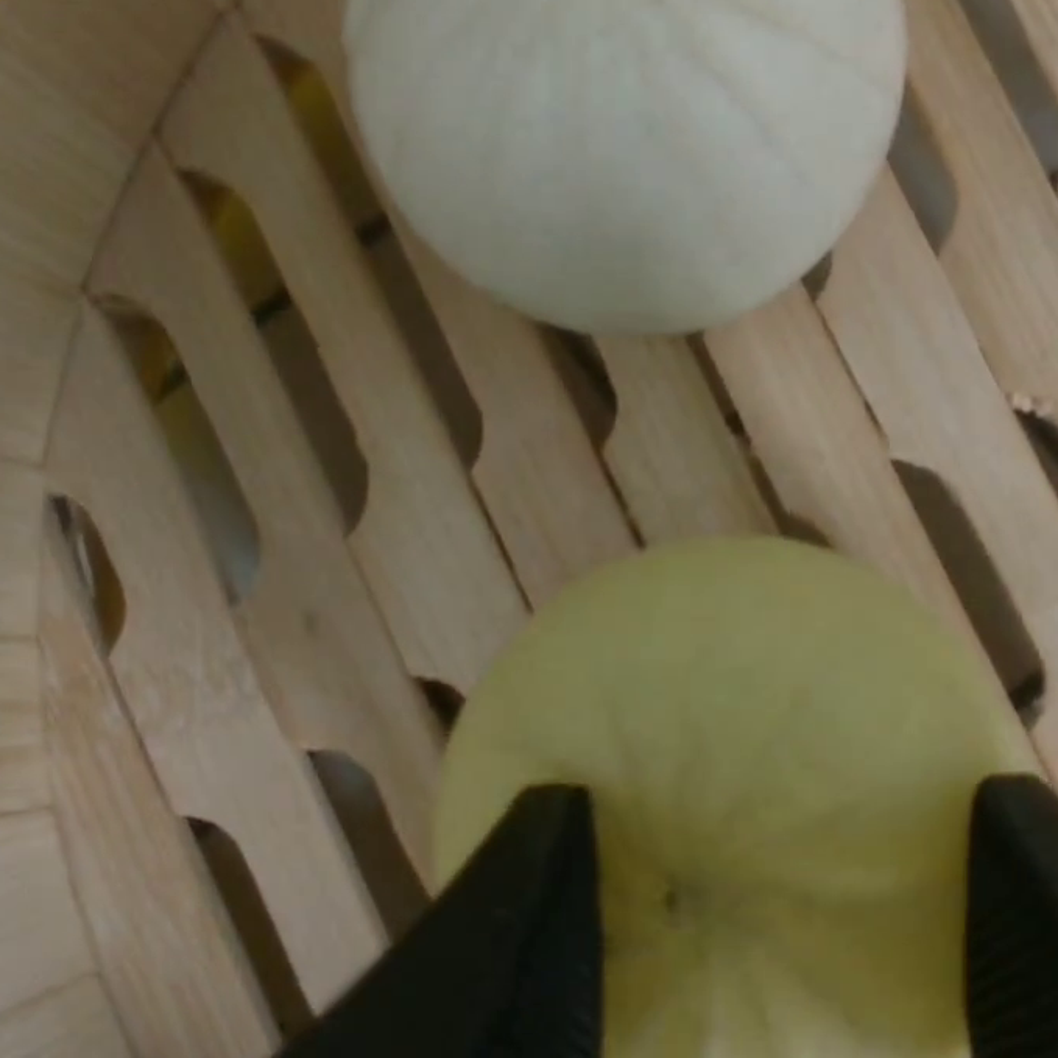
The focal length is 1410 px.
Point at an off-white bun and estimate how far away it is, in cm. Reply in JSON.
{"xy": [624, 89], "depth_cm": 11.8}
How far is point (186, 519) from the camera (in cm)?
15.3
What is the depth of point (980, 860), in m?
0.11
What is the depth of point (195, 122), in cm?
15.7
